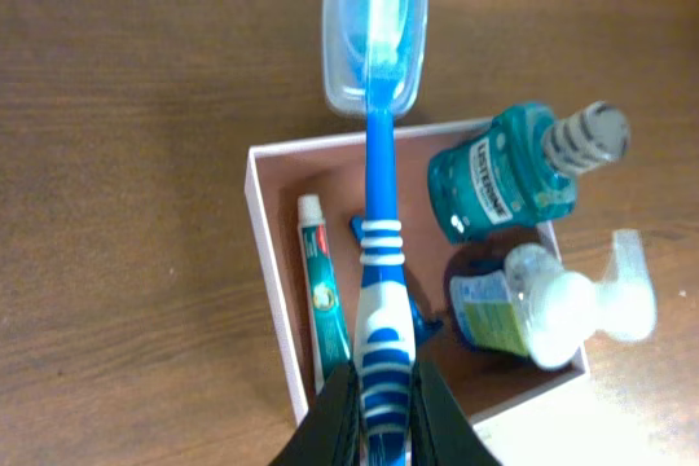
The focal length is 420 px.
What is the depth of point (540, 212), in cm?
25.6
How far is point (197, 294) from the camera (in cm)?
29.9
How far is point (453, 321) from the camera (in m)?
0.362
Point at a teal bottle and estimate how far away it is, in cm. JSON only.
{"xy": [501, 179], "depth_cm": 27.3}
